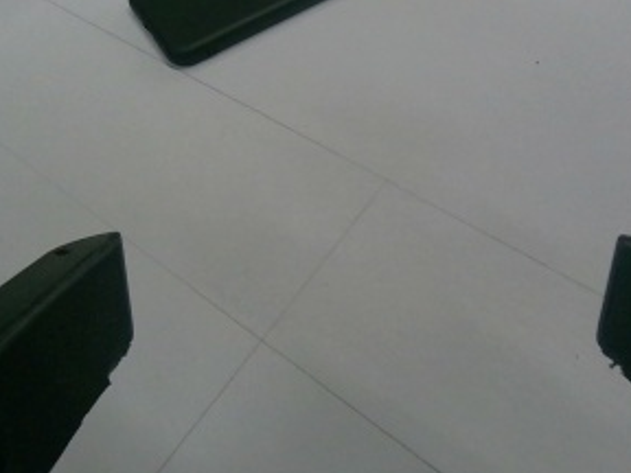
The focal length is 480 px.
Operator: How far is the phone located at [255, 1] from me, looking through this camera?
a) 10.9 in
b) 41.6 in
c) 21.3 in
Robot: a) 10.9 in
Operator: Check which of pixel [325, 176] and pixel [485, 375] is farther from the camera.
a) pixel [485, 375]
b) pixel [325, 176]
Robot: b) pixel [325, 176]
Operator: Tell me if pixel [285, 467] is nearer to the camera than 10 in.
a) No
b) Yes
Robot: b) Yes
